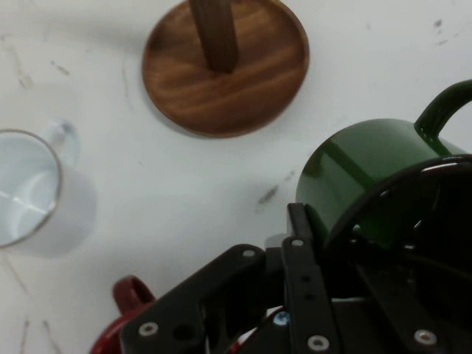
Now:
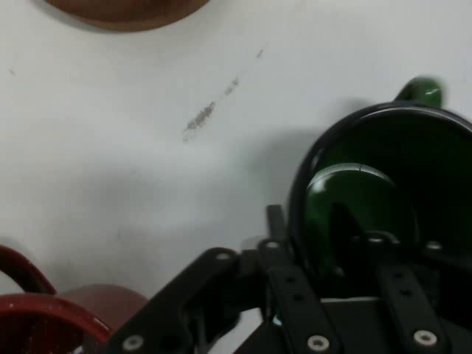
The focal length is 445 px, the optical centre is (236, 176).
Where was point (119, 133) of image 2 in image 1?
[212, 205]
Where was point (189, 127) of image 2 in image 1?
[259, 202]
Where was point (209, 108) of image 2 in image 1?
[274, 189]
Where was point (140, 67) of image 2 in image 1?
[227, 161]
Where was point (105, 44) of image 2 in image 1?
[205, 146]
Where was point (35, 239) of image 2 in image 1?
[152, 277]
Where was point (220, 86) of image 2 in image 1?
[282, 175]
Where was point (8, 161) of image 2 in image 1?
[137, 222]
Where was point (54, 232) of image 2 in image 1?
[165, 273]
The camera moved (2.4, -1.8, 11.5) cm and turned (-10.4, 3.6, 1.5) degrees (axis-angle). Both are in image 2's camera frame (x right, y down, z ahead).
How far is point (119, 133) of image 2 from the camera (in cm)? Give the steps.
Same point in image 1: (212, 205)
Lens distortion: small
Corrected for the turn = (212, 205) rotated by (10.4, -3.6, -1.5) degrees = (183, 125)
Shift in x = 183 - 119 = 64 px
Pixels from centre = 183 - 236 = -53 px
Depth = (focal length * move right - pixels from centre * move ahead) / shift = (445 * 2.4 - (-53) * 11.5) / 64 = (1068 - (-609.5)) / 64 = 1677.5 / 64 = 26.2 cm
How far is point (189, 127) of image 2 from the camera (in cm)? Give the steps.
Same point in image 1: (259, 202)
Lens distortion: small
Corrected for the turn = (259, 202) rotated by (10.4, -3.6, -1.5) degrees = (231, 121)
Shift in x = 231 - 189 = 42 px
Pixels from centre = 231 - 236 = -5 px
Depth = (focal length * move right - pixels from centre * move ahead) / shift = (445 * 2.4 - (-5) * 11.5) / 42 = (1068 - (-57.5)) / 42 = 1125.5 / 42 = 26.8 cm
